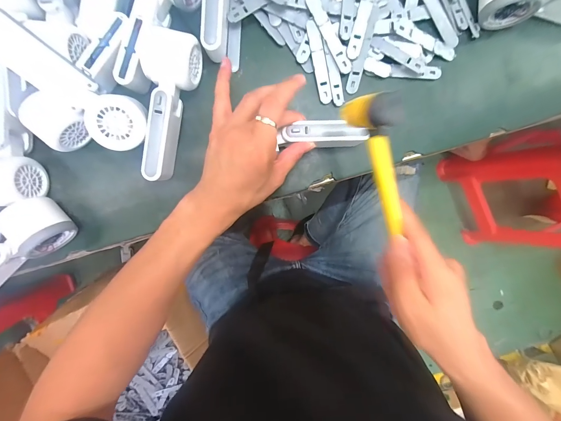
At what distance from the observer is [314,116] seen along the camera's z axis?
0.339 m

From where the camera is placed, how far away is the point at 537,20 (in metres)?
0.333

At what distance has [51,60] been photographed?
0.850ft

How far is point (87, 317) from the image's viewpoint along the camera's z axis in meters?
0.242

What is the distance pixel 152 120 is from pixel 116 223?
151 millimetres

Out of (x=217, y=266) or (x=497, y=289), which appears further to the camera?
(x=497, y=289)

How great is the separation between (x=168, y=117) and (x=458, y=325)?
14.09 inches

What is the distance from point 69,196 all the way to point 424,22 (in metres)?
0.499

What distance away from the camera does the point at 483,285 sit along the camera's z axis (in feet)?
3.681

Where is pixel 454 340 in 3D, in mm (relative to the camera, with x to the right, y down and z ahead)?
(154, 115, 234)

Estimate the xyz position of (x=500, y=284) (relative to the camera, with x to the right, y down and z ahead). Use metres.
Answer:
(0.935, 0.316, 1.126)

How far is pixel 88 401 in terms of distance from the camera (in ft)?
0.754

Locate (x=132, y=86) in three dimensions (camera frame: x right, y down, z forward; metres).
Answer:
(-0.172, -0.144, 0.308)

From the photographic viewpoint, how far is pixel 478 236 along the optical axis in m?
1.080

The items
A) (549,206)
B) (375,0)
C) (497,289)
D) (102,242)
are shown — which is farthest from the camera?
(497,289)

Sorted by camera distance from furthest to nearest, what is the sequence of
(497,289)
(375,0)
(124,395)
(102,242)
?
1. (497,289)
2. (124,395)
3. (102,242)
4. (375,0)

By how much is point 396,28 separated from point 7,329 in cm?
117.8

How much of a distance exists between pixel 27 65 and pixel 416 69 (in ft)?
1.377

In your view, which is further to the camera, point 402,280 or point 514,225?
point 514,225

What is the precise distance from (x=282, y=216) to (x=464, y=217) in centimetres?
75.5

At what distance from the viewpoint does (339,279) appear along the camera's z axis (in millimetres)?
489

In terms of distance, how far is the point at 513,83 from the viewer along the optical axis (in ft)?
1.107
